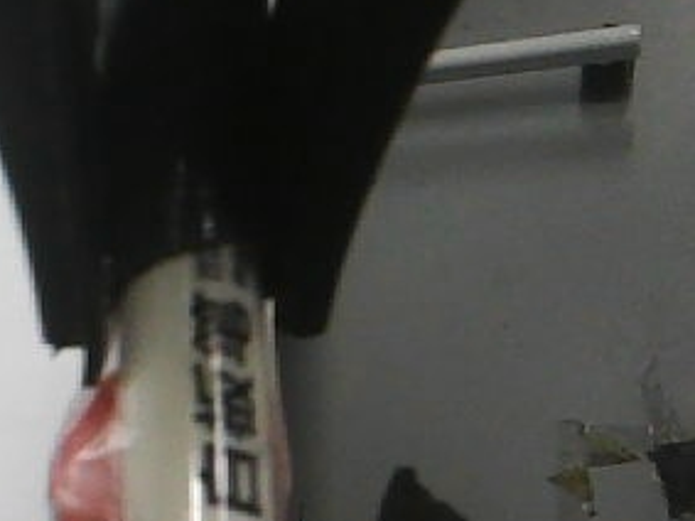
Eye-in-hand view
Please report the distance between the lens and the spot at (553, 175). 124.9 cm
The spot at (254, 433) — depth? 11.5 cm
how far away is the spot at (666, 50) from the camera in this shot 127.5 cm
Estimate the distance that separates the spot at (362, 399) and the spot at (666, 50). 46.5 cm
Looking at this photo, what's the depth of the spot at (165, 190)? 11.6 cm
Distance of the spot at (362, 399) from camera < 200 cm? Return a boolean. true
